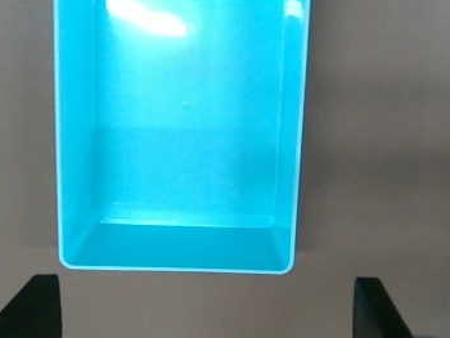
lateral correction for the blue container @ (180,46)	left
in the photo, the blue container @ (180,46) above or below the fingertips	above
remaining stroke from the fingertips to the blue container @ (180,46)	425mm
